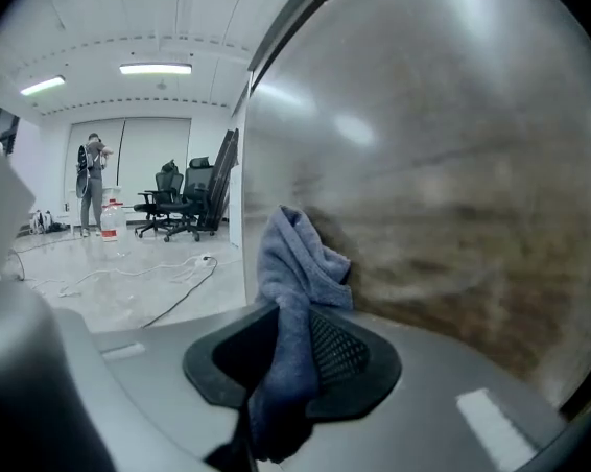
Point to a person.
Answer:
[91, 183]

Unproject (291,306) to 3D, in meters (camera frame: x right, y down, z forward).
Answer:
(-0.003, 0.048, 0.102)

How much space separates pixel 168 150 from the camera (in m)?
2.523

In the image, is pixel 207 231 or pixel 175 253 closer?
pixel 175 253

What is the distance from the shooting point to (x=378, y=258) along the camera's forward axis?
0.073m

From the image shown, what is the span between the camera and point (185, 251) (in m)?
1.303

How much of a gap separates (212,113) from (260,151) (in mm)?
4065

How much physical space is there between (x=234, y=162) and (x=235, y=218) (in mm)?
1281

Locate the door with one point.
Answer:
(458, 193)

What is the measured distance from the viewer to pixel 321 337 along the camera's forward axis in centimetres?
9.0

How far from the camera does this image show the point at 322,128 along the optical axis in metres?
0.091

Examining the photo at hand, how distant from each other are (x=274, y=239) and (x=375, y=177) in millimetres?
80

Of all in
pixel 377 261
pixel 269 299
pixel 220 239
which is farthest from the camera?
pixel 220 239

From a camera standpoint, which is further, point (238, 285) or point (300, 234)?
point (238, 285)

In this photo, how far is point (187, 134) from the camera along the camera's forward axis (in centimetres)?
262.9

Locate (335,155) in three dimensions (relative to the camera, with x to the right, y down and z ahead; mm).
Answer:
(24, -48, 85)

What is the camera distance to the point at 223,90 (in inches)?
86.76

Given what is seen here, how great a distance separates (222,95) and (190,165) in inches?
76.54

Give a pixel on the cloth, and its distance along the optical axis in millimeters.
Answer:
[299,266], 109 millimeters

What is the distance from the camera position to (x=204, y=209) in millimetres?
1794
